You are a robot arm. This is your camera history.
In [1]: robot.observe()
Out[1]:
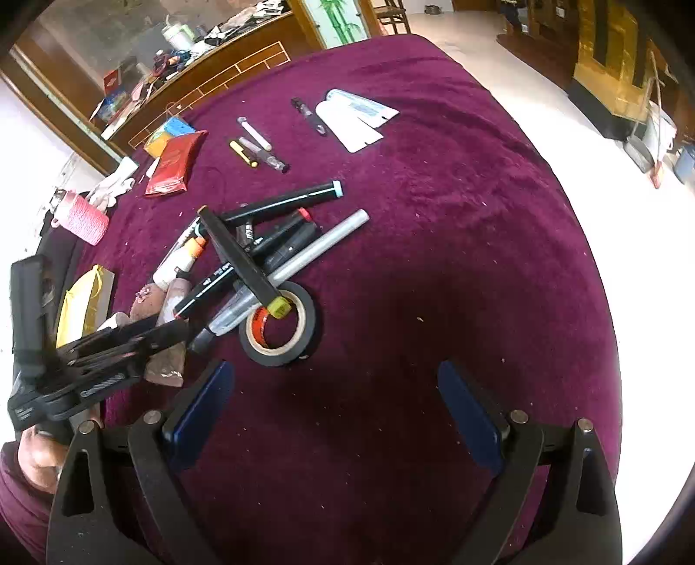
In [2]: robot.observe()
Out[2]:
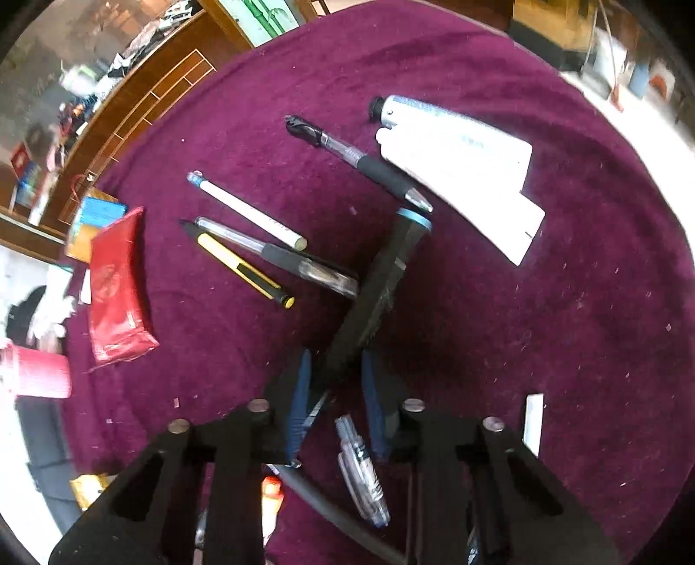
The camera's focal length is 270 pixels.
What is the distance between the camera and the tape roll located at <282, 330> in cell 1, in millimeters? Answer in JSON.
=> {"result_mm": 192}
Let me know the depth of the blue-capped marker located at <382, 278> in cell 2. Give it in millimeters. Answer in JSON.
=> {"result_mm": 115}
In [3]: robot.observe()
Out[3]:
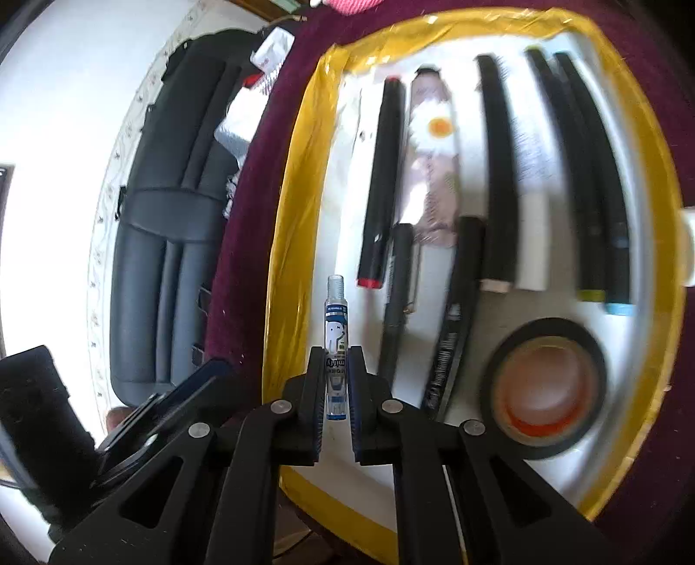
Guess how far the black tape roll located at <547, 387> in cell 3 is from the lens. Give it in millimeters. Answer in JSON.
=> {"result_mm": 78}
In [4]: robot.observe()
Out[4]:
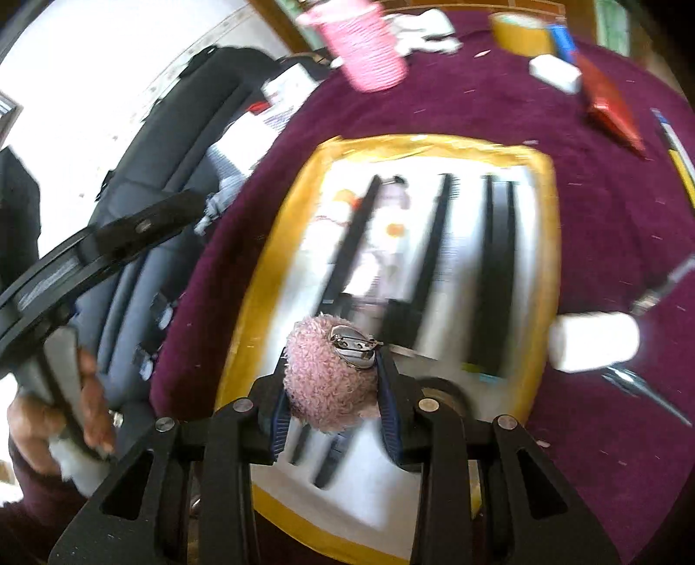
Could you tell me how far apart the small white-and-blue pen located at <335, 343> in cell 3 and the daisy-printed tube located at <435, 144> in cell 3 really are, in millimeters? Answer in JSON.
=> {"result_mm": 111}
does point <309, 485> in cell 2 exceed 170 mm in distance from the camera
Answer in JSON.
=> {"result": false}
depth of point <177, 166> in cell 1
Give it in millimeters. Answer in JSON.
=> {"result_mm": 341}
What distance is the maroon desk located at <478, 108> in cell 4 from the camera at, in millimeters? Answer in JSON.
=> {"result_mm": 204}
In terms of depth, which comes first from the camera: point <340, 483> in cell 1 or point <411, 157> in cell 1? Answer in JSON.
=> {"result": "point <340, 483> in cell 1"}
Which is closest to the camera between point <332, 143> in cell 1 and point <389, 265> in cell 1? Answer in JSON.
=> {"result": "point <389, 265> in cell 1"}
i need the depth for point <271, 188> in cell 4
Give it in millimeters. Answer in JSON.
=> {"result_mm": 294}
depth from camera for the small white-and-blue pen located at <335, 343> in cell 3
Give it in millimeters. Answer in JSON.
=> {"result_mm": 121}
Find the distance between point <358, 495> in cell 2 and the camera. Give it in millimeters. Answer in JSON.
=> {"result_mm": 102}
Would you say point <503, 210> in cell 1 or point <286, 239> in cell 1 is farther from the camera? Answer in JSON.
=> {"result": "point <286, 239> in cell 1"}
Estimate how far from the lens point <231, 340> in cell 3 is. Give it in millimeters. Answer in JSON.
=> {"result_mm": 250}
